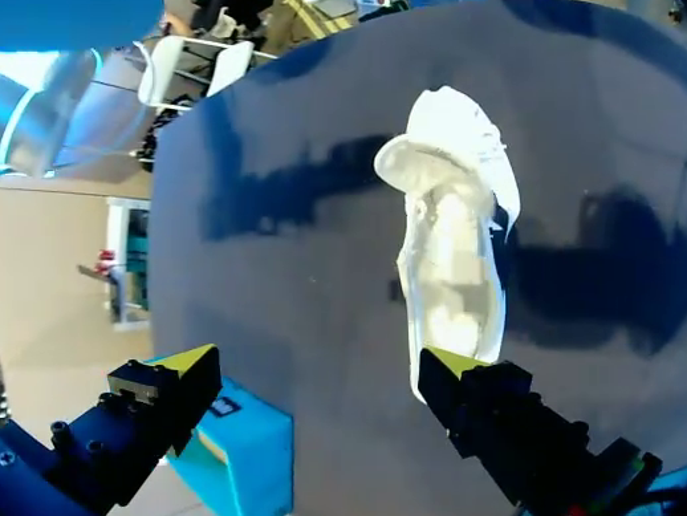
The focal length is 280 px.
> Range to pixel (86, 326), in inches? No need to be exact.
Around 60 in
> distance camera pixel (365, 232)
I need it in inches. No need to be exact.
Around 13 in
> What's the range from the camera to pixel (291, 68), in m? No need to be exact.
Around 0.40 m
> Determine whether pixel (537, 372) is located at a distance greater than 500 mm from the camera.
Nope
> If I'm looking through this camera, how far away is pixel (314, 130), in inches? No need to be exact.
Around 15 in
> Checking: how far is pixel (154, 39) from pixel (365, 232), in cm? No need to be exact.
Around 183 cm
